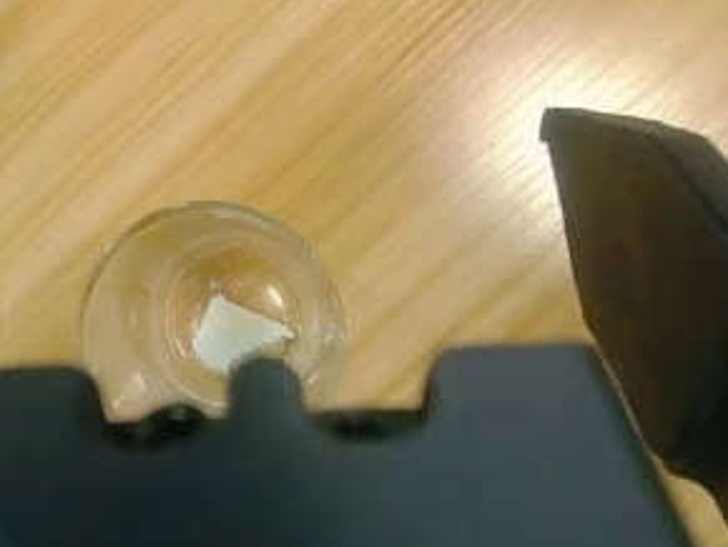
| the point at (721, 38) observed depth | 283 millimetres |
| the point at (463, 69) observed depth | 275 millimetres |
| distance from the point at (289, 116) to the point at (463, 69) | 66 millimetres |
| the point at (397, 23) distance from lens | 273 millimetres |
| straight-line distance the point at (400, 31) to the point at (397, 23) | 3 millimetres |
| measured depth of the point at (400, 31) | 273 millimetres |
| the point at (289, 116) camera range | 270 millimetres |
